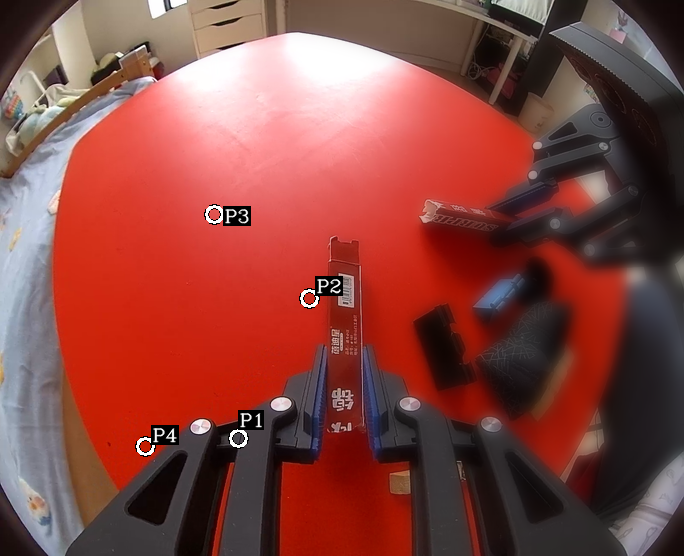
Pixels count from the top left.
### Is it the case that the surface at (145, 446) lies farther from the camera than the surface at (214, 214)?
Nope

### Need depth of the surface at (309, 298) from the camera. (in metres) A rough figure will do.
0.14 m

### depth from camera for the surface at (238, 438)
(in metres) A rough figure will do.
0.07 m

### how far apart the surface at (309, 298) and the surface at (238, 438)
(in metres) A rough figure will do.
0.08 m

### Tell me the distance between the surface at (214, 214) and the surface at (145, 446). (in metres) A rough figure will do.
0.15 m

